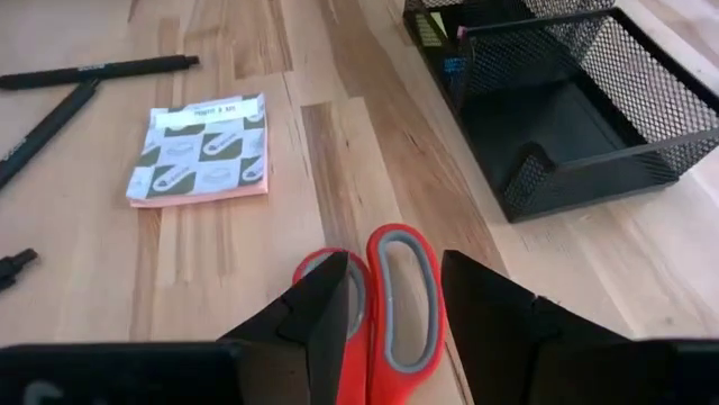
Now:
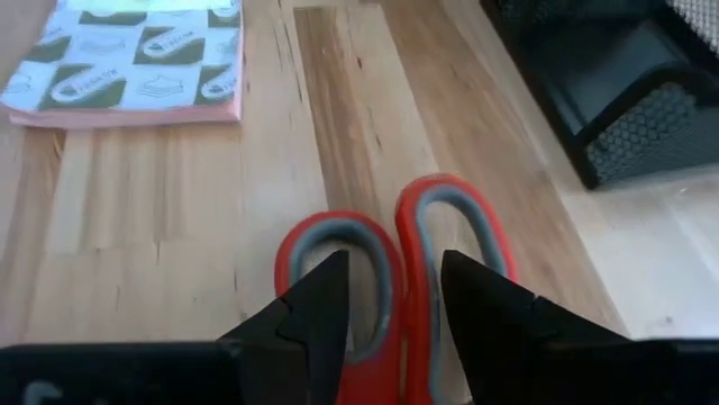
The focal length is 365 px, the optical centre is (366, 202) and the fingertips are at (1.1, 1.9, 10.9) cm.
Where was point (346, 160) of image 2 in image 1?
[337, 213]
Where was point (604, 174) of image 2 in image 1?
[515, 212]
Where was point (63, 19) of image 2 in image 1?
[155, 135]
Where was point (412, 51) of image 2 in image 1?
[385, 129]
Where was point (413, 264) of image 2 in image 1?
[378, 281]
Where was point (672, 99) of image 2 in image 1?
[535, 165]
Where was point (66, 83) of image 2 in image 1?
[161, 179]
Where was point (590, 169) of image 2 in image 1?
[507, 208]
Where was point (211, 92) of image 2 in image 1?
[248, 177]
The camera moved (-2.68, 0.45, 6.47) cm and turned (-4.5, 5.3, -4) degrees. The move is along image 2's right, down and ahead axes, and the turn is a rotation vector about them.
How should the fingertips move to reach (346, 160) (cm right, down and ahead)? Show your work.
In image 1: (337, 213)
Lens distortion: small
Without the rotation = (337, 213) rotated by (4.5, -5.3, 4) degrees = (303, 181)
Disparity in x = 303 − 346 = -43 px
Pixels from centre = 303 − 366 = -63 px
Depth = (focal length × move right − pixels from centre × move ahead) / disparity = (365 × (-2.68) − (-63) × 6.47) / (-43) = (-978.2 − (-407.61)) / (-43) = -570.59 / (-43) = 13.3 cm
Right of the camera = (x − centre x) × depth / focal length = (346 − 366) × 13.3 / 365 = -0.7 cm
Down from the camera = (y − centre y) × depth / focal length = (160 − 202) × 13.3 / 365 = -1.5 cm
Offset = (right, down, depth) − fingertips = (-0.7, -1.5, 13.3) − (1.1, 1.9, 10.9) = (-1.8, -3.4, 2.4) cm
Is that point where the fingertips would close? no
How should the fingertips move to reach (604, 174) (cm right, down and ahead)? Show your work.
In image 1: (515, 212)
Lens distortion: small
Without the rotation = (515, 212) rotated by (4.5, -5.3, 4) degrees = (477, 192)
Disparity in x = 477 − 604 = -127 px
Pixels from centre = 477 − 366 = 111 px
Depth = (focal length × move right − pixels from centre × move ahead) / disparity = (365 × (-2.68) − 111 × 6.47) / (-127) = (-978.2 − 718.17) / (-127) = -1696.37 / (-127) = 13.4 cm
Right of the camera ≈ 8.9 cm
Down from the camera ≈ -1.0 cm
Offset = (right, down, depth) − fingertips = (8.9, -1.0, 13.4) − (1.1, 1.9, 10.9) = (7.8, -2.9, 2.5) cm
Is that point where the fingertips would close? no
